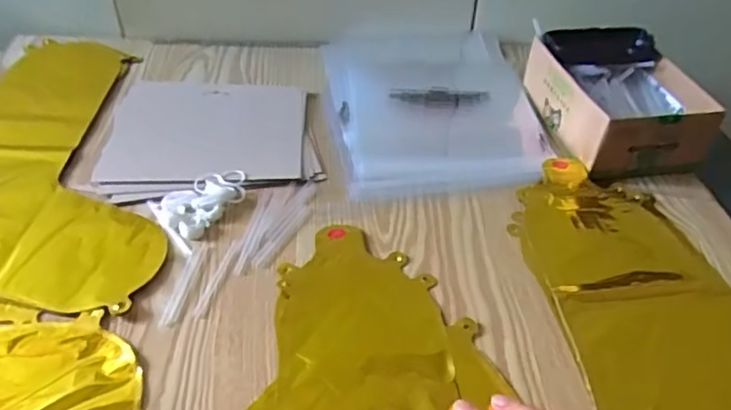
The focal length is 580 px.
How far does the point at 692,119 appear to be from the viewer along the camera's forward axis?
55.4 cm

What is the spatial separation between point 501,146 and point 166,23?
0.469 m

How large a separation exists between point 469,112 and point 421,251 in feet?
0.759

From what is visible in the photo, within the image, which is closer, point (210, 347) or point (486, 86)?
point (210, 347)

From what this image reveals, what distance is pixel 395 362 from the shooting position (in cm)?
40.7

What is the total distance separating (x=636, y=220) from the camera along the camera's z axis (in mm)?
526

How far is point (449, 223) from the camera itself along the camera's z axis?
52.5cm

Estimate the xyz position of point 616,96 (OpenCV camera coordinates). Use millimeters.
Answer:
(260, -113, 599)

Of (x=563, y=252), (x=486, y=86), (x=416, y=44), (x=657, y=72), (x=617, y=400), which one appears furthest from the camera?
(x=416, y=44)

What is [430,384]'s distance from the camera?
15.56 inches

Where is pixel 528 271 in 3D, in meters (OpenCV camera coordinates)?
(0.136, 0.055, 0.479)

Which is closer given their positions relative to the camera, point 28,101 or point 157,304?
point 157,304

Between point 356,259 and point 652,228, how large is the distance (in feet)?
0.882

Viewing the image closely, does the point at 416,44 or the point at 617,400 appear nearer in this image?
the point at 617,400

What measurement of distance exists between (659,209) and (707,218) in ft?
0.143

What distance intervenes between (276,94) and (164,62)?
0.571 ft

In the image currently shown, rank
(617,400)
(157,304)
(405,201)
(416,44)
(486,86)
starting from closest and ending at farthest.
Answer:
(617,400) < (157,304) < (405,201) < (486,86) < (416,44)

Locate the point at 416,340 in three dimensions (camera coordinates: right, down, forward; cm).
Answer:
(3.7, 9.9, 42.0)

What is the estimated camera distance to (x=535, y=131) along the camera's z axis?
0.636 m

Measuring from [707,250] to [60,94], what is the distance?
0.684 m

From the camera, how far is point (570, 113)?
59.2 cm

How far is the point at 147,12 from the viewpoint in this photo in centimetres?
75.0

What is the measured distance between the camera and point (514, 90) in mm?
711
